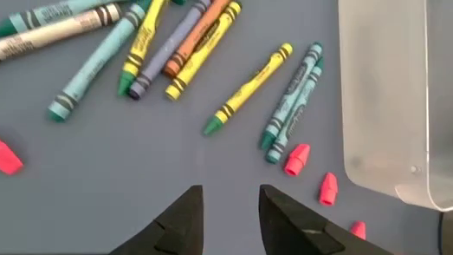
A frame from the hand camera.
Distance from the claw tips to the blue crayon at <273, 157> is estimated at 0.097 m.
